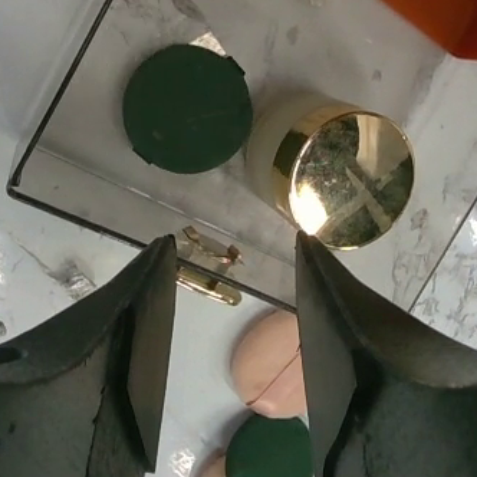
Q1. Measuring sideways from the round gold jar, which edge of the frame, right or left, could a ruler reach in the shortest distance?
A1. right

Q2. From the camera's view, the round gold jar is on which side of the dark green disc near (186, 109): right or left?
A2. right

